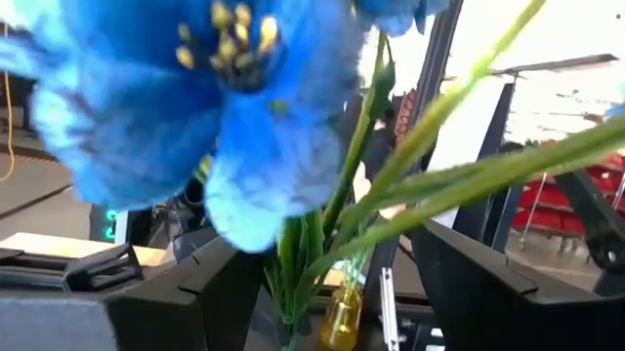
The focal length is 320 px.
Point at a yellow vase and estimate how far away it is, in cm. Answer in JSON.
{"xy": [339, 327], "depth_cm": 54.4}
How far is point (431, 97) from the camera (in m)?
0.580
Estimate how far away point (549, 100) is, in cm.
352.6
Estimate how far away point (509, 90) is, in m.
2.218
